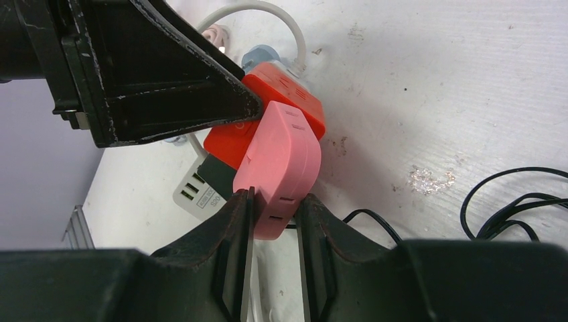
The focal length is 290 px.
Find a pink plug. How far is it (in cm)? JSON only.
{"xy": [278, 169], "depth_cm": 13.0}
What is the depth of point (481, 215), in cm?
15.9
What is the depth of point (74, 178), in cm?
60.8
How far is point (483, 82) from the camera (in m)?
0.173
